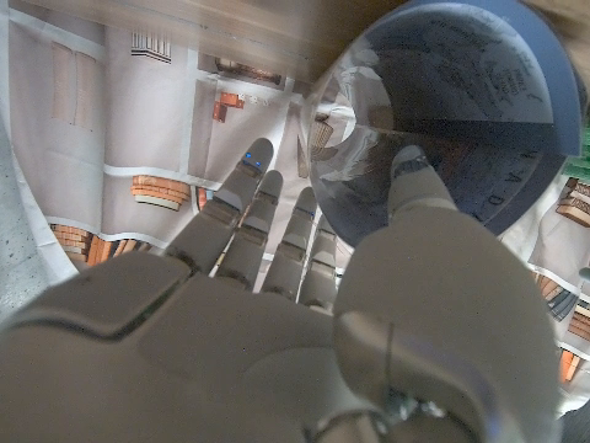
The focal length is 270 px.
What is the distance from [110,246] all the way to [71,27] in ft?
1.37

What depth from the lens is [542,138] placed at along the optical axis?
124 millimetres

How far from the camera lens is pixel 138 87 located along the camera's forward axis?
1.823 feet

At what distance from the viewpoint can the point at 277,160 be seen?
62.5 centimetres

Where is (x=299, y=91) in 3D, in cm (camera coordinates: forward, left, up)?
(57.2, -1.1, 24.6)

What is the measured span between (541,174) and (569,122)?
2.6 cm

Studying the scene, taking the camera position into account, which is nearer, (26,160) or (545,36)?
(545,36)

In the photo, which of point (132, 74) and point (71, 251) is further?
point (71, 251)

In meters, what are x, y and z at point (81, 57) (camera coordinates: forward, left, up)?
(0.552, 0.402, 0.287)

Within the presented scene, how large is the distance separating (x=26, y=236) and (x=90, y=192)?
18.7cm

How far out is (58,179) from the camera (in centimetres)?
62.4

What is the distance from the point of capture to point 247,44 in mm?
327

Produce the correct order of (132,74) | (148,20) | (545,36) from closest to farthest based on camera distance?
(545,36) < (148,20) < (132,74)

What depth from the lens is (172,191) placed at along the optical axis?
0.65 metres

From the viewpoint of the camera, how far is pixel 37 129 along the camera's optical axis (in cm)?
58.7

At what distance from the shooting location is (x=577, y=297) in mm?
754

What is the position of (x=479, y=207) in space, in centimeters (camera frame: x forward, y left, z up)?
(15.5, -10.9, 0.8)

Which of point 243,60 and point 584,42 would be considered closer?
point 584,42

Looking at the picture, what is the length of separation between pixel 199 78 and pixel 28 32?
11.63 inches

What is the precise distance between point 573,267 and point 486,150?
2.946 feet

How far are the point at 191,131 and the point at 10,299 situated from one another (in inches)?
22.63

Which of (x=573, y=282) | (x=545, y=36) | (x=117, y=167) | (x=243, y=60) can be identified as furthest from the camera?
(x=573, y=282)

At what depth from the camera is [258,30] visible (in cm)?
24.2
